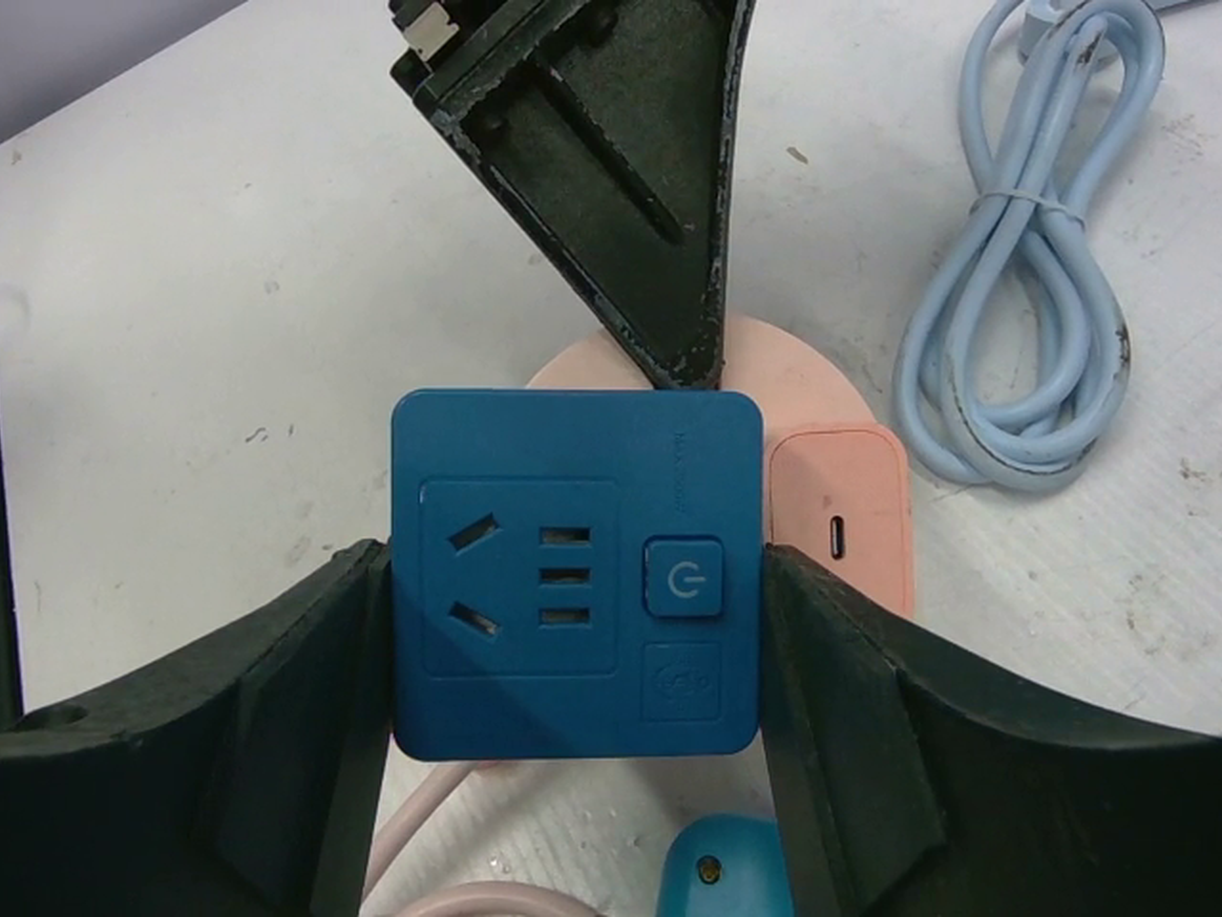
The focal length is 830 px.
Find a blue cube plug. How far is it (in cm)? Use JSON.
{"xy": [554, 669], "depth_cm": 12.6}
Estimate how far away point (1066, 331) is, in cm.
23.4
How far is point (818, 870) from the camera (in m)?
0.105
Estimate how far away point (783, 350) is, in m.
0.188
